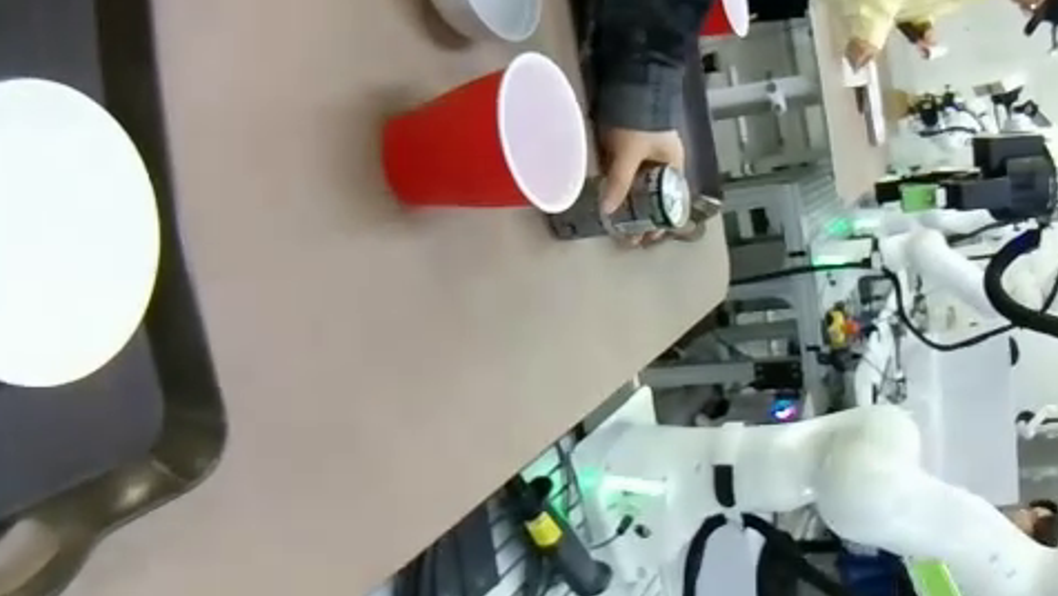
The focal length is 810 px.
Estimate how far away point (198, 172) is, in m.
0.402
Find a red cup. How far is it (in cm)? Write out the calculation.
Pixel: (501, 141)
Edges: (484, 76), (484, 205)
Size in the image = 205 - 76 = 129 px
Physical size ≈ 8.7 cm
Depth = focal length * physical size / size in the image = 810 * 8.7 / 129 = 54.6 cm
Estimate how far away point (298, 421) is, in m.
0.472
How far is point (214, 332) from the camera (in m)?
0.408
